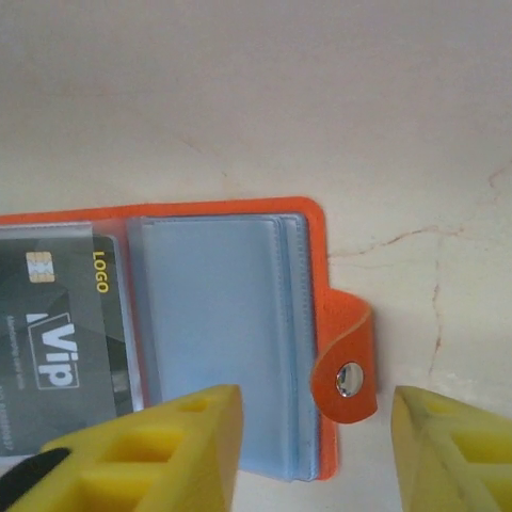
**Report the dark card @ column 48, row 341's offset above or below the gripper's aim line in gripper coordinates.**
down 1.1 inches

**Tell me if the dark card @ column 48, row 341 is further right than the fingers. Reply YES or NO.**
NO

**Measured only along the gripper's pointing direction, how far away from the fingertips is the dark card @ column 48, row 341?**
2.2 inches

